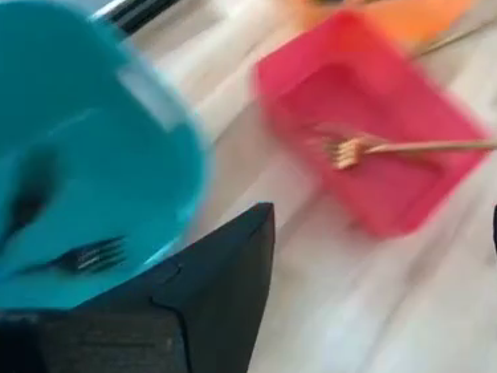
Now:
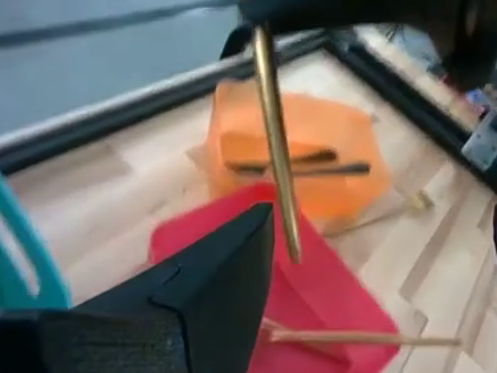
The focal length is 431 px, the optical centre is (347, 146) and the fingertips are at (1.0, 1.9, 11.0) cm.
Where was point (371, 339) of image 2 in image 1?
[463, 147]
